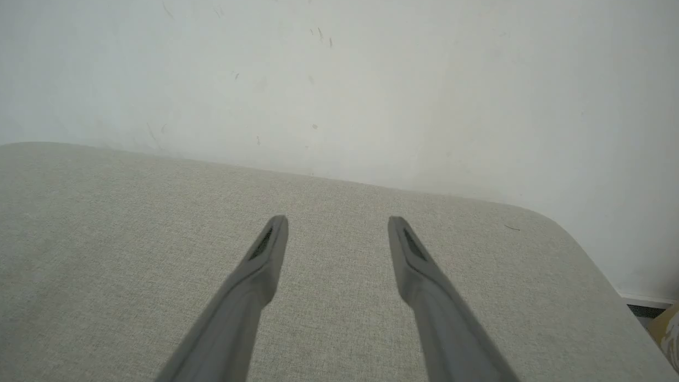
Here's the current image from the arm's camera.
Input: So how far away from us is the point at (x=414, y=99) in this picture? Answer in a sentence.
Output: The point at (x=414, y=99) appears at a camera distance of 480 mm.
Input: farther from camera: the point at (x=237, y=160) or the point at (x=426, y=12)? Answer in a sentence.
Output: Of the point at (x=237, y=160) and the point at (x=426, y=12), the one sitting further away is the point at (x=237, y=160).
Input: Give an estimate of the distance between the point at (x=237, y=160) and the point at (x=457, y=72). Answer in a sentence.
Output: From the point at (x=237, y=160) to the point at (x=457, y=72) it is 484 mm.
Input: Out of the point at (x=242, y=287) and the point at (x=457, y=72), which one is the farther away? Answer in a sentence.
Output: In this photo, of the point at (x=242, y=287) and the point at (x=457, y=72), the more distant one is the point at (x=457, y=72).
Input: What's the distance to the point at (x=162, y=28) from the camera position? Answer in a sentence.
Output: In camera coordinates, the point at (x=162, y=28) has a depth of 482 mm.
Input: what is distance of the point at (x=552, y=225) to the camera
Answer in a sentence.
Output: From the viewpoint of this photo, the point at (x=552, y=225) is 438 mm away.
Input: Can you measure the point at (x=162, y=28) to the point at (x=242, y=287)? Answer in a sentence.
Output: The actual distance between the point at (x=162, y=28) and the point at (x=242, y=287) is close to 600 mm.
